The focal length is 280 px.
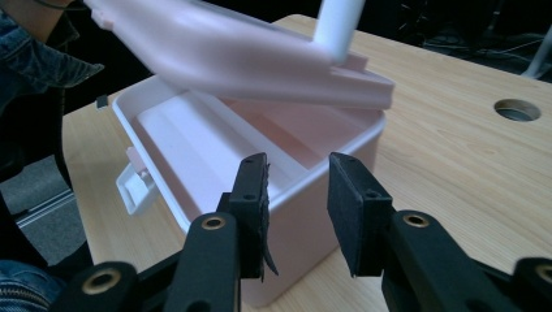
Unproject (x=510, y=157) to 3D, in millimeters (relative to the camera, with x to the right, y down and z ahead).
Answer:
(265, 3, 316)

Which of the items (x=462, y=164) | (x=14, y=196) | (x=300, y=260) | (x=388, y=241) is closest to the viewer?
(x=388, y=241)

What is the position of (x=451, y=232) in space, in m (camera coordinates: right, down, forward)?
(0.166, 0.073, 0.266)

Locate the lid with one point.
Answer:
(227,52)

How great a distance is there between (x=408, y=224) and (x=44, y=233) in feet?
4.756

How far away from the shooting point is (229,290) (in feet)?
0.163

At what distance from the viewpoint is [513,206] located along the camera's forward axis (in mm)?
275

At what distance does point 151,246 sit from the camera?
11.85 inches

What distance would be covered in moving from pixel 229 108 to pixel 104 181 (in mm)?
231

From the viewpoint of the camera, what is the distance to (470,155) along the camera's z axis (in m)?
0.327

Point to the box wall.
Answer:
[163, 176]

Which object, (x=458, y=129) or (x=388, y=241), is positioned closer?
(x=388, y=241)

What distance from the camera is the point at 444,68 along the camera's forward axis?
1.516ft

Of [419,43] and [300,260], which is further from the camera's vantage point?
[419,43]

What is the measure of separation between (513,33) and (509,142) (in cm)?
193.7

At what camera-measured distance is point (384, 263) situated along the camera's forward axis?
7.4 cm

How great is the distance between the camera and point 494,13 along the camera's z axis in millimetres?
1715

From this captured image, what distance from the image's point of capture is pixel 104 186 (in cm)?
37.7

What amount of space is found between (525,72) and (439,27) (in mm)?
604
